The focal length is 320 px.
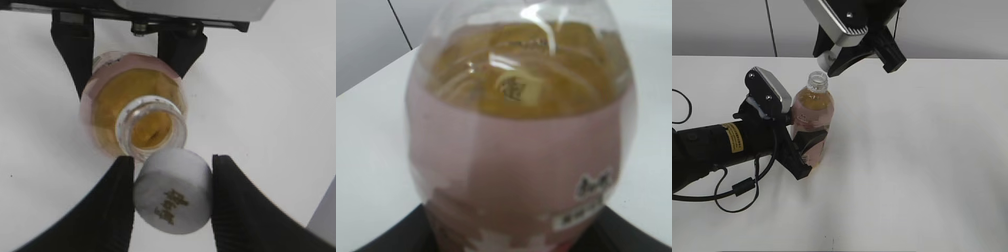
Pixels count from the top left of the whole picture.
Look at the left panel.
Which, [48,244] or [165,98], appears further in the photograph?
[165,98]

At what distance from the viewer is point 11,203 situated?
12.54 inches

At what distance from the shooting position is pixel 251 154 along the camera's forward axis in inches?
17.07

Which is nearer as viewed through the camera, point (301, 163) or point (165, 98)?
point (165, 98)

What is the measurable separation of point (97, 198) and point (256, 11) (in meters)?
0.11

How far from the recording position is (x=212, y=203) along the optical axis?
11.4 centimetres

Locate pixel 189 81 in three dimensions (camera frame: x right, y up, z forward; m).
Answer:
(0.026, 0.054, 0.386)

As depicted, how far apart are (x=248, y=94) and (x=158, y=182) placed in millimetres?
336

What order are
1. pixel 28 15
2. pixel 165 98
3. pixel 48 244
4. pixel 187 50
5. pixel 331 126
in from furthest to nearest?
1. pixel 331 126
2. pixel 28 15
3. pixel 187 50
4. pixel 165 98
5. pixel 48 244

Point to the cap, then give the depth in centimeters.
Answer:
(172,191), 11.2 centimeters

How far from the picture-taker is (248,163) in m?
0.43

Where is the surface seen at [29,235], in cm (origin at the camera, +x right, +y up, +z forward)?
(-13.6, -10.8, 32.9)

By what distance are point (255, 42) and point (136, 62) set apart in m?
0.28

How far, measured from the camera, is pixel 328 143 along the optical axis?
491 mm

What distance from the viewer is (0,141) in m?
0.31

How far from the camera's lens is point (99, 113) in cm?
17.1

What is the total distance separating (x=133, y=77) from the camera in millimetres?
174

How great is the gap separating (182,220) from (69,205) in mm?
255
